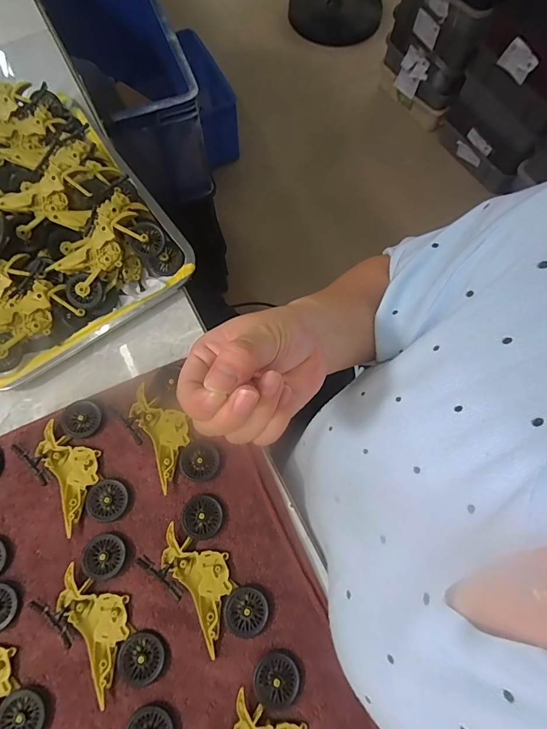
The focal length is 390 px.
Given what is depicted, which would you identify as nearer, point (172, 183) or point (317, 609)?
point (317, 609)

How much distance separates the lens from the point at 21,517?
1.189 ft

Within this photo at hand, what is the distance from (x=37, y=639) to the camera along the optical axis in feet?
1.082

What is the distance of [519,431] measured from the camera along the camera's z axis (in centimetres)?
19.6

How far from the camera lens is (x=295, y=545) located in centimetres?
35.7

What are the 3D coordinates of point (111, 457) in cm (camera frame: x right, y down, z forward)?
(-15.8, 9.1, 37.9)

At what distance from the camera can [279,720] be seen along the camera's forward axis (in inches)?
12.11

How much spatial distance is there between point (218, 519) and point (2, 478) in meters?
0.212

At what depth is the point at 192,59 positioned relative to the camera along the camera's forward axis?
1463 mm

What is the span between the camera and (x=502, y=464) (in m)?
0.199

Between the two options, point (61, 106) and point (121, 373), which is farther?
point (61, 106)

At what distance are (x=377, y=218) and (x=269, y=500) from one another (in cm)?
151.5

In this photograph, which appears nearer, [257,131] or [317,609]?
[317,609]

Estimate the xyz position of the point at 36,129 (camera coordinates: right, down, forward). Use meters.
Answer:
(-0.287, -0.285, 0.469)

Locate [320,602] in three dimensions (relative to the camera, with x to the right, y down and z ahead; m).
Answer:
(0.041, 0.207, 0.338)

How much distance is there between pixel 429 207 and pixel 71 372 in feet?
5.111

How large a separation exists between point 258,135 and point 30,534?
164.7 centimetres

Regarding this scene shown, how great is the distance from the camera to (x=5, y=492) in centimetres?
36.7

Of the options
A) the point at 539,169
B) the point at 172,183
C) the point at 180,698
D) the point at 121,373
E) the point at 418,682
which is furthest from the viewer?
the point at 539,169

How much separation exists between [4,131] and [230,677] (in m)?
0.621

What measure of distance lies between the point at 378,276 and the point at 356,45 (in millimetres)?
1945

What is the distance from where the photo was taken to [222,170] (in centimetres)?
155.4

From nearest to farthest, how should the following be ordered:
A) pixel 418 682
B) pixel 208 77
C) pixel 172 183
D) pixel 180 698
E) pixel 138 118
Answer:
pixel 418 682 < pixel 180 698 < pixel 138 118 < pixel 172 183 < pixel 208 77
